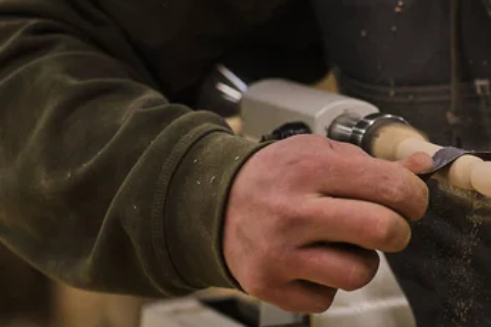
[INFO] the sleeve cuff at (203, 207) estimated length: 9.8 centimeters.
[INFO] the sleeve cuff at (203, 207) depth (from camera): 109.2 centimeters.
